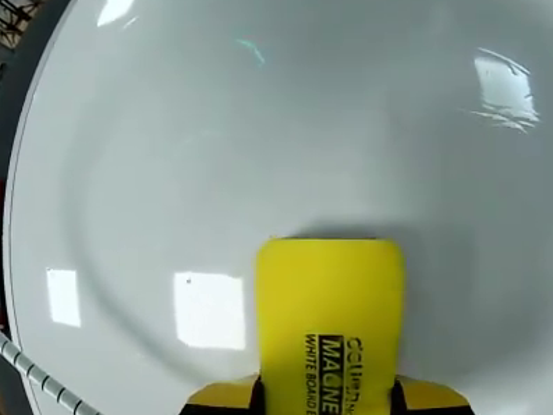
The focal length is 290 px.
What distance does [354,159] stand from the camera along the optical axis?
12.1 cm

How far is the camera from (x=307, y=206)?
122 millimetres

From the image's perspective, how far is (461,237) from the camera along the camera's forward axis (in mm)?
107

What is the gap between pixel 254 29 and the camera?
14.2 cm

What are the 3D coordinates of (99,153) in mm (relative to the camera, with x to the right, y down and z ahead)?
(-106, -35, 151)

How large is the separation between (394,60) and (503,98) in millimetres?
60

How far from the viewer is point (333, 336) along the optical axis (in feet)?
0.271

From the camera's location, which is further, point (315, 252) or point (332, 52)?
point (332, 52)

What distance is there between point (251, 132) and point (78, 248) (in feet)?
0.398

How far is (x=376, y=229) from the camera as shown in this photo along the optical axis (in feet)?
0.376

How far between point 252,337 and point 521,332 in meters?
0.129

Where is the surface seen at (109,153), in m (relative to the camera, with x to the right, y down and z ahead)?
(-0.098, -0.034, 0.149)

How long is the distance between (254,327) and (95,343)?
0.347 feet

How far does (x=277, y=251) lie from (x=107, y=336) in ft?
0.399

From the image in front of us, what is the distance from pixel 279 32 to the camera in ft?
0.454

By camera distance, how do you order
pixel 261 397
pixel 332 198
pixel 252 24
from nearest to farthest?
pixel 261 397
pixel 332 198
pixel 252 24

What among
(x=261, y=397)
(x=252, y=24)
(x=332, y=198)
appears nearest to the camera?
(x=261, y=397)

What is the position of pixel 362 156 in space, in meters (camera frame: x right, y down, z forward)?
(0.036, -0.022, 0.120)

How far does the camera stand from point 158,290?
13.1cm

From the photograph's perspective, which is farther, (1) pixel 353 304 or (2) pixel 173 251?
(2) pixel 173 251

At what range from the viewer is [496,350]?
95mm
